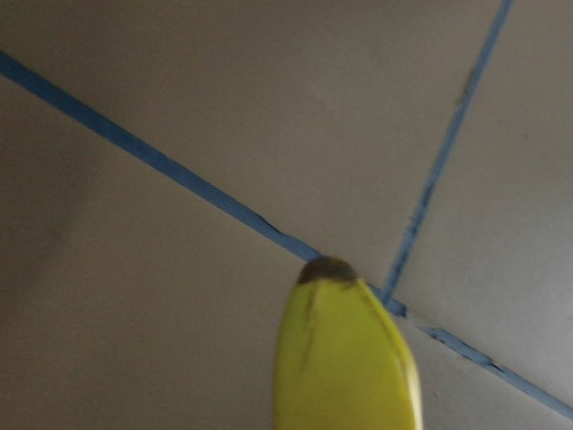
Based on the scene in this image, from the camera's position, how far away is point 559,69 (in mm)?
464

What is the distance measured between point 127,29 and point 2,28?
0.204 ft

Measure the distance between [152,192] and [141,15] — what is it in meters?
0.10

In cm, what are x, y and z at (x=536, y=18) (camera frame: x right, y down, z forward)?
(21.3, -16.7, 44.9)

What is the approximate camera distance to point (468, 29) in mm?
415

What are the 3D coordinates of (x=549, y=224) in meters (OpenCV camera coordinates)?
(0.233, 0.009, 0.465)

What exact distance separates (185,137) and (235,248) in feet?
0.24

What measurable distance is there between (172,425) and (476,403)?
25.2 centimetres

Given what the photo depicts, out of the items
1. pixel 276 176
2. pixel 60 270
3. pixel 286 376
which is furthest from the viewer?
pixel 276 176

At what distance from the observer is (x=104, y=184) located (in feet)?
0.98

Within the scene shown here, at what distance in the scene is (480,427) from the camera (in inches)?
17.03

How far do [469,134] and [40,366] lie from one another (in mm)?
339

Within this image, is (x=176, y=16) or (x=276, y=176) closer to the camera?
(x=176, y=16)

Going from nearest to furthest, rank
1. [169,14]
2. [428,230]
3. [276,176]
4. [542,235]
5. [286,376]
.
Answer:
1. [286,376]
2. [169,14]
3. [276,176]
4. [428,230]
5. [542,235]

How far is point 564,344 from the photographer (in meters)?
0.48

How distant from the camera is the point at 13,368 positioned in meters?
0.28

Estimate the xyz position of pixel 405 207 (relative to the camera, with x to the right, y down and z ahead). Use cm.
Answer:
(8.8, -0.6, 39.3)

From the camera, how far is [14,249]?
0.28 m

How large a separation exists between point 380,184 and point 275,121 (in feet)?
0.30

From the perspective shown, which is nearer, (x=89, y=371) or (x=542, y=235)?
(x=89, y=371)

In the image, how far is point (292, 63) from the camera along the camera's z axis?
0.35 meters

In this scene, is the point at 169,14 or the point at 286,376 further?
the point at 169,14

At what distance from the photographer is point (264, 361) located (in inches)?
13.57
